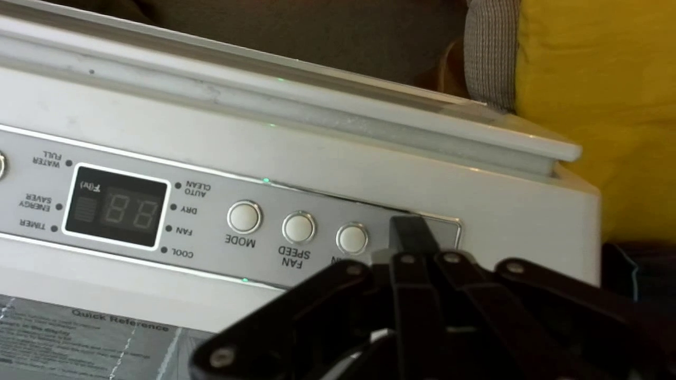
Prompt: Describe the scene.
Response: A white appliance with a silver control panel is seen upside down, with round white buttons and a dark display. A black gripper reaches over the right end of the panel. Yellow fabric is visible at the upper right.

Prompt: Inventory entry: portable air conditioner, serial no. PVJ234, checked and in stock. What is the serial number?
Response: It's PVJ234.

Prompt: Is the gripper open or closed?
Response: The gripper looks closed.

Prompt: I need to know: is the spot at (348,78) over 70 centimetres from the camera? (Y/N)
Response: N

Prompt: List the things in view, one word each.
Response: Appliance, buttons, display, labels, gripper, fabric

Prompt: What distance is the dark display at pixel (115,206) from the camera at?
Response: Looks like 17.9 centimetres.

